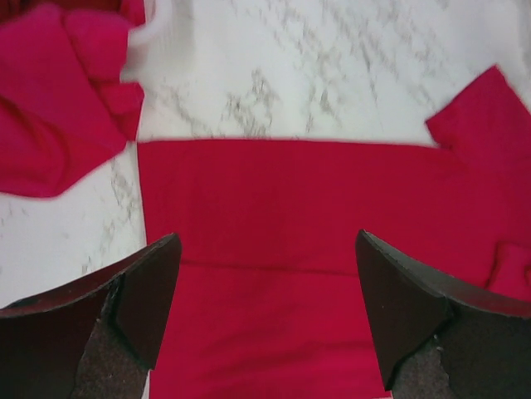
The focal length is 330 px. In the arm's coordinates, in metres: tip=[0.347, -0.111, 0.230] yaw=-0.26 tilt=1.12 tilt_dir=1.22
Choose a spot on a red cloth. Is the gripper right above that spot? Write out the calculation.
Red cloth: at (268, 322)
Where the gripper would land: (232, 262)
Offset right in the image ≈ 0.040 m
Offset up in the image ≈ -0.064 m
Image right, in the arm's axes = (cos(yaw), sin(yaw)) = (cos(-0.26), sin(-0.26)) = (0.966, -0.257)
Image up, in the arm's axes = (-sin(yaw), cos(yaw)) = (0.257, 0.966)
Move = offset right × image right + offset up × image up = 0.040 × (0.966, -0.257) + (-0.064) × (0.257, 0.966) = (0.022, -0.072) m
Goal = tip + move = (0.347, -0.111) + (0.022, -0.072) = (0.369, -0.183) m
Length of the move = √(0.022² + (-0.072)²) = 0.075 m
Lined up (within 0.02 m)? 0.075 ≥ 0.02, so no
